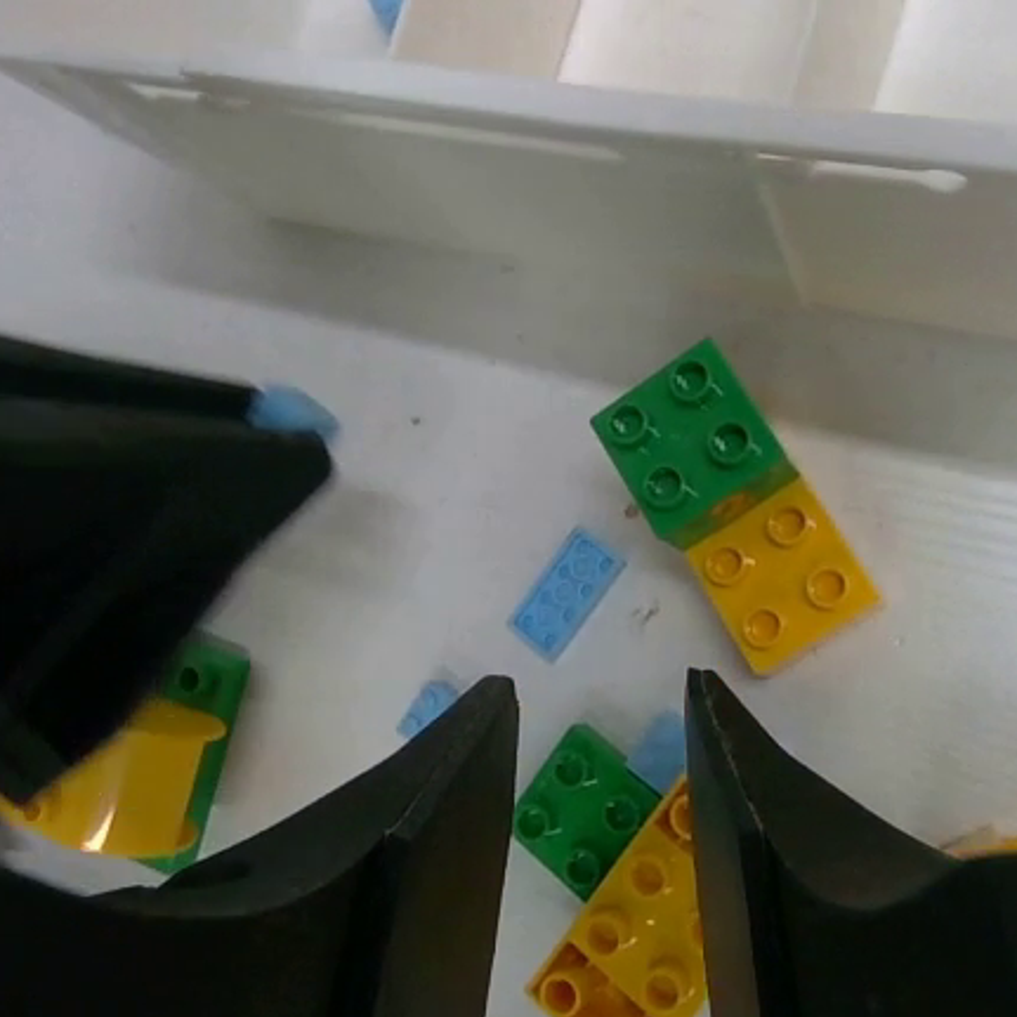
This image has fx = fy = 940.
Q: The green brick at (687, 437) sits toward which compass direction, east or west, if this photo was taken with the camera level and looking north?
A: East.
Q: After mirroring the image left-to-right, which would appear higher, the small blue brick at (562, 600) or the green brick at (687, 437)?
A: The green brick.
